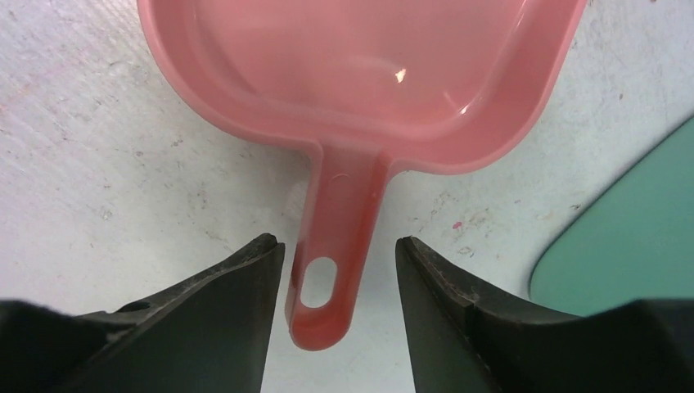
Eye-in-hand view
> State the distance between the gripper fingertips and the pink dustpan. Measure in centimetres.
approx. 6.6 centimeters
